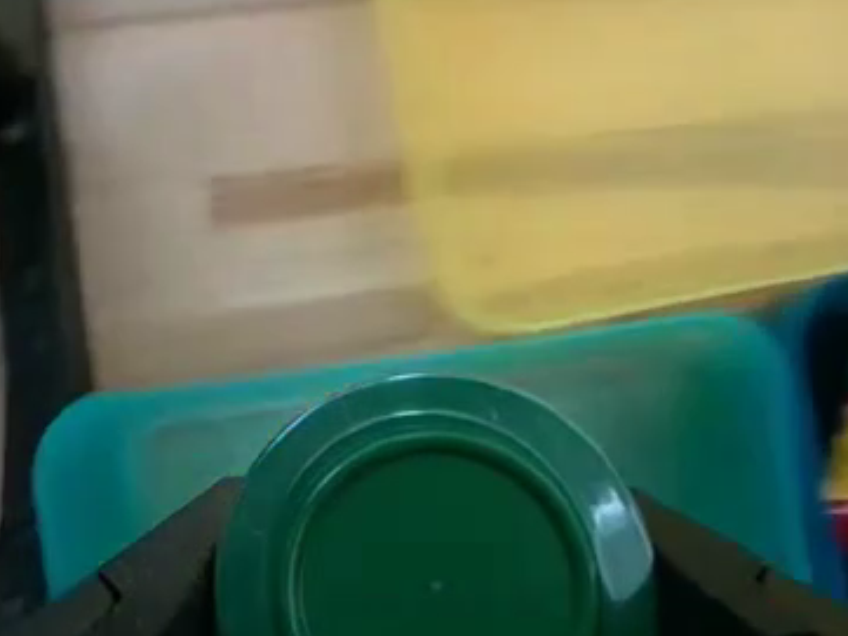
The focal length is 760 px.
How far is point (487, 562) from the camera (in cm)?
7.5
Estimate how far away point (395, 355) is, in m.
0.255
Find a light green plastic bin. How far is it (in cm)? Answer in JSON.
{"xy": [113, 470], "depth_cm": 18.5}
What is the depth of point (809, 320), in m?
0.200
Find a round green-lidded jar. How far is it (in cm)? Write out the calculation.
Pixel: (431, 585)
Edge pixels: (219, 580), (651, 580)
Size in pixels = 651 - 219 = 432 px
Actual size: about 4.3 cm
Distance = focal length * actual size / size in pixels = 760 * 4.3 / 432 = 7.6 cm
